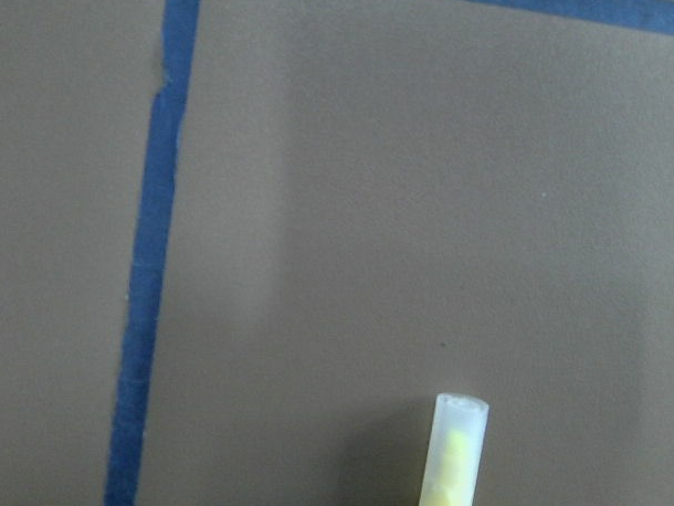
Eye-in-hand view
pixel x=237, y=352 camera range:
159mm.
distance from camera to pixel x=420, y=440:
163mm.
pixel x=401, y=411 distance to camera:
162mm.
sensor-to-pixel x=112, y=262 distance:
156mm.
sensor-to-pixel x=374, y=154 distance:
156mm.
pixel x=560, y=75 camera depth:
157mm.
